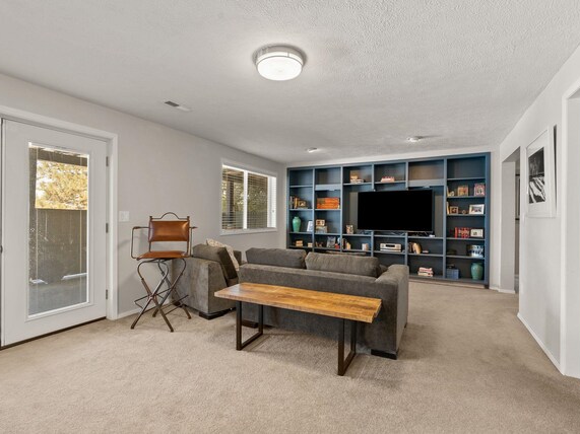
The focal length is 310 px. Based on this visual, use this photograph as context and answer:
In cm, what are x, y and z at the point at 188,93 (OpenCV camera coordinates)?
(-99, -120, 296)

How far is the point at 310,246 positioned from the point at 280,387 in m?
4.86

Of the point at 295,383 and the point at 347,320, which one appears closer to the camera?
the point at 295,383

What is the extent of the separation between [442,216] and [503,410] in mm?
4182

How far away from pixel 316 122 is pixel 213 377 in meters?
3.02

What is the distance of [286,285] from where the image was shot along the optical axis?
291 cm

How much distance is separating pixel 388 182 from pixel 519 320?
314 centimetres

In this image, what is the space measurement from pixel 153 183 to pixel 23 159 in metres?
1.33

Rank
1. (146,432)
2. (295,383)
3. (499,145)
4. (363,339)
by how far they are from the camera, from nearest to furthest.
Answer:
1. (146,432)
2. (295,383)
3. (363,339)
4. (499,145)

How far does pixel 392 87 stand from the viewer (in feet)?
9.26

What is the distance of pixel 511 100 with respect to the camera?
3.12 metres

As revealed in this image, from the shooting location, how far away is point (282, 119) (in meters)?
3.75

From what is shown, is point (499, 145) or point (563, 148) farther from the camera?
point (499, 145)

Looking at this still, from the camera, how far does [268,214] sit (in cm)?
665

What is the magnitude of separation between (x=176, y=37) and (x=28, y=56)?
3.99 ft

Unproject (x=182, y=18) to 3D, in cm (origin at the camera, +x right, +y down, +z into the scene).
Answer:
(-65, -119, 182)

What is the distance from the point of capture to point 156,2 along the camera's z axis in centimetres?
168

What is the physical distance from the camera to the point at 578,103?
88.9 inches

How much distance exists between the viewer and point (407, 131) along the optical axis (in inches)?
168

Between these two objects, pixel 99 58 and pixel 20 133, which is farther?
pixel 20 133

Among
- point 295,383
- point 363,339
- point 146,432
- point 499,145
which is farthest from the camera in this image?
point 499,145

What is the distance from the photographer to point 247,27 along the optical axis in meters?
1.92

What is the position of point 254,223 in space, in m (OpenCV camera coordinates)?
(-0.72, 0.13, 6.15)
